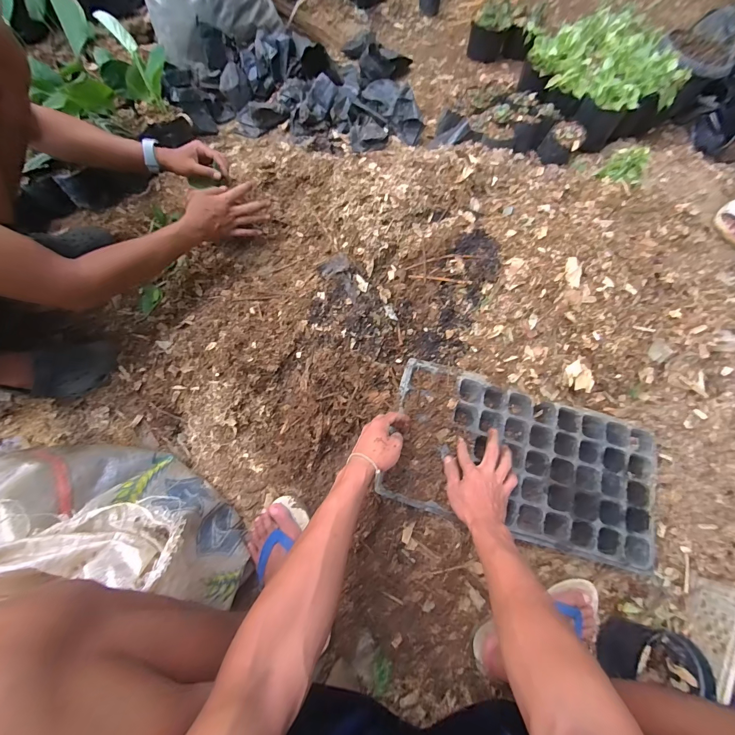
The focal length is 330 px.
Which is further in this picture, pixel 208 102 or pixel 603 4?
pixel 603 4

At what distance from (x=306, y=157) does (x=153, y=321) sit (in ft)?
1.90

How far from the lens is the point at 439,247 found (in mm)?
656

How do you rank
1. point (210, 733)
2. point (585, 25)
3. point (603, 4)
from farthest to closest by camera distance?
point (603, 4), point (585, 25), point (210, 733)

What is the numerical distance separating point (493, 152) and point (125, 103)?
105.7 cm

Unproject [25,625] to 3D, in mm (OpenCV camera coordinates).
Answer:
(-234, 176, 225)

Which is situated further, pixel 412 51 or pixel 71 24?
pixel 412 51

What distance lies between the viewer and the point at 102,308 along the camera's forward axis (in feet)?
2.52

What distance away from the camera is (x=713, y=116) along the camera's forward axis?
114.8 centimetres

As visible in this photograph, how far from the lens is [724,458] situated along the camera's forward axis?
665mm

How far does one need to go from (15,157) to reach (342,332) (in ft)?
2.13

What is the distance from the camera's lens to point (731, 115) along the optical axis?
110.8 cm

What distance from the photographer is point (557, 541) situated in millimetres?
606

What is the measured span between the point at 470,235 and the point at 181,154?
0.67 m

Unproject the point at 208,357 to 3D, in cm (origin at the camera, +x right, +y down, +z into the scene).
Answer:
(-29.6, -1.8, 61.4)

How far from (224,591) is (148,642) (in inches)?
10.10

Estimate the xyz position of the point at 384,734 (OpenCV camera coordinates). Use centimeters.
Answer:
(1.9, 42.5, 38.1)

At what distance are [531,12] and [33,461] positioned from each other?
194.6 centimetres

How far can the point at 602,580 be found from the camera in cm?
65.5

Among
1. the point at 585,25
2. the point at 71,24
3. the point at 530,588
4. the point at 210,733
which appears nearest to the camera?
the point at 210,733

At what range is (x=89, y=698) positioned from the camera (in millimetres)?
223

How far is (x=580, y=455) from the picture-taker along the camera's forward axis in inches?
27.09

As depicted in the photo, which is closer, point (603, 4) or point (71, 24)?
point (71, 24)
